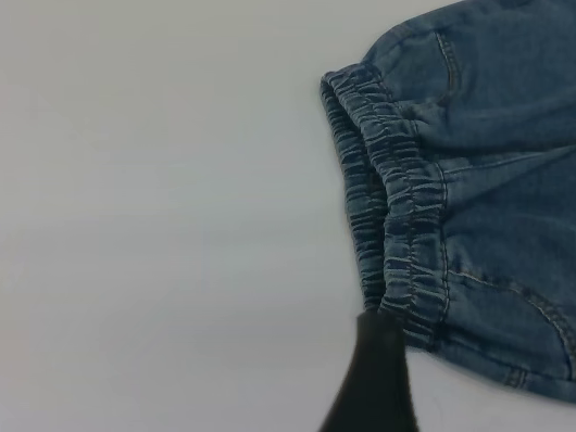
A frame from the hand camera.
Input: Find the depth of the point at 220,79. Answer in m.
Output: 0.533m
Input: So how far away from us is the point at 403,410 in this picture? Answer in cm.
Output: 9.3cm
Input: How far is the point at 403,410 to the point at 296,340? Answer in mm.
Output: 362mm
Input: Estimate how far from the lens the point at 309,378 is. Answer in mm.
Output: 440mm
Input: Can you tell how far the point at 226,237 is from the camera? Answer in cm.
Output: 46.9cm
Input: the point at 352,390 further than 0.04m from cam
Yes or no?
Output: Yes
